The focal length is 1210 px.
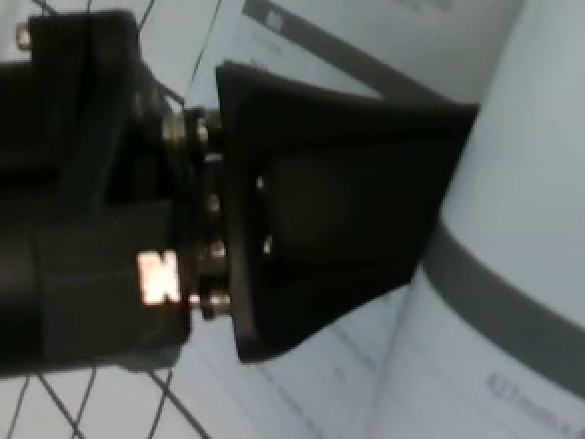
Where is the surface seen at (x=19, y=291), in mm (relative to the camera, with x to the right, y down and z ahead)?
(-46, 12, 212)

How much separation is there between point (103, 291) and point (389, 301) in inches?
4.13

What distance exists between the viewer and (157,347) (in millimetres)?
217

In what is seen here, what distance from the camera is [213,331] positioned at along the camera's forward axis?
37.0cm

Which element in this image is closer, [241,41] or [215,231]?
[215,231]

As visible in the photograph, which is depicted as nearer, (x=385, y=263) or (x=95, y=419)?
(x=385, y=263)

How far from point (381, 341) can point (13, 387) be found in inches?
9.18

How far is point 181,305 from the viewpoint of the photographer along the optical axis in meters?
0.21

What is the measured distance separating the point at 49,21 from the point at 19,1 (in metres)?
0.36

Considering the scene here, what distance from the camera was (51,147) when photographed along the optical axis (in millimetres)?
212

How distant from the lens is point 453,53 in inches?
11.73

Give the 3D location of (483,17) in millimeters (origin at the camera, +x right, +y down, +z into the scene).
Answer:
(46, -49, 290)

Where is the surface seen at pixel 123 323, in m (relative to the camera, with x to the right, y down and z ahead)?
(-0.029, 0.018, 0.213)

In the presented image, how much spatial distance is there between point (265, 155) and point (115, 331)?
4.2 cm

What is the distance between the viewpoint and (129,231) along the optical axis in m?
0.21

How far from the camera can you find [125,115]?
0.726ft

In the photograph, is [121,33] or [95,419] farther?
[95,419]

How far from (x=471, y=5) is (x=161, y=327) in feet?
0.42

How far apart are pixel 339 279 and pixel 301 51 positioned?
0.456 ft

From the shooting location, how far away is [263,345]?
0.743ft

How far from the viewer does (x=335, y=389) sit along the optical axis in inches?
12.32
